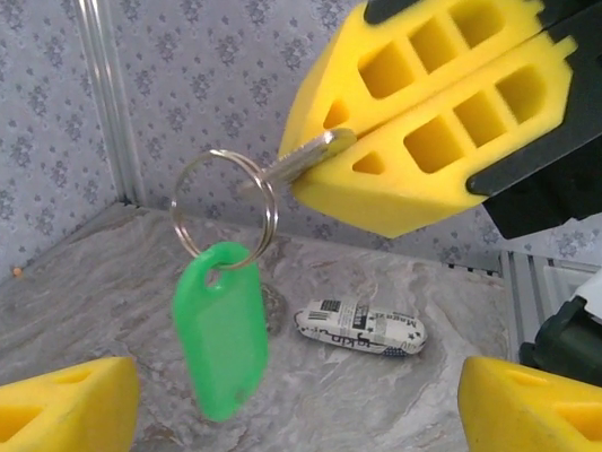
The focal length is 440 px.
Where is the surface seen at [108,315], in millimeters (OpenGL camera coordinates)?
(-264, -124, -605)

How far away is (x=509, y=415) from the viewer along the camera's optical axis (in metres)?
0.07

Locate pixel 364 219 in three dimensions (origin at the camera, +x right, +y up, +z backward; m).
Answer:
(0.015, 0.002, -0.108)

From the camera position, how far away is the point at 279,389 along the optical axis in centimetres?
50.9

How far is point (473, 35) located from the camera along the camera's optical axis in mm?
101

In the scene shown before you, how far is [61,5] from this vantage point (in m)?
0.70

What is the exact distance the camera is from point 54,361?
21.22 inches

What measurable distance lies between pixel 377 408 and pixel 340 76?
46.5 cm

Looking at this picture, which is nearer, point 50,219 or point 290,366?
point 290,366

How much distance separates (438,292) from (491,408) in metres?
0.60

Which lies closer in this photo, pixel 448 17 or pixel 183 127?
pixel 448 17

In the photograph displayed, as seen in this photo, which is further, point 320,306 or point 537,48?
point 320,306

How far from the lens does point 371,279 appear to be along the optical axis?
676 mm

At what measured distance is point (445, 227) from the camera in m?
0.76

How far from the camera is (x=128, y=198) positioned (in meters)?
0.93

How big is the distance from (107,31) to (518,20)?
82.5cm

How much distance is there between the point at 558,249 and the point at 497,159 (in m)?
0.72

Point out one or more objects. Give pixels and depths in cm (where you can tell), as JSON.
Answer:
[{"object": "green key tag", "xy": [220, 333]}, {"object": "silver key", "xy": [310, 158], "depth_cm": 8.8}, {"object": "keyring", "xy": [224, 203]}, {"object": "small printed packet", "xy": [359, 328], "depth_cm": 53.8}]
